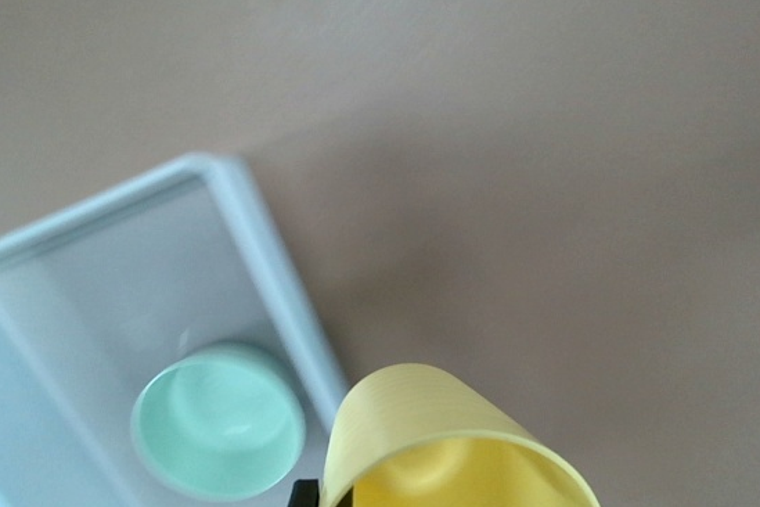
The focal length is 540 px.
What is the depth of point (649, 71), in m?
0.34
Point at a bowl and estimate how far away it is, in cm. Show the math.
Location: (218, 421)
Endpoints: (148, 470), (289, 386)
Size in pixels = sqrt((289 - 148)**2 + (470 - 386)**2) = 164 px
Actual size ~ 12.3 cm
Distance from the camera = focal length * actual size / size in pixels = 540 * 12.3 / 164 = 40.5 cm
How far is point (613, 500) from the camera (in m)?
0.48
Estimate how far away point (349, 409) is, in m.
0.19
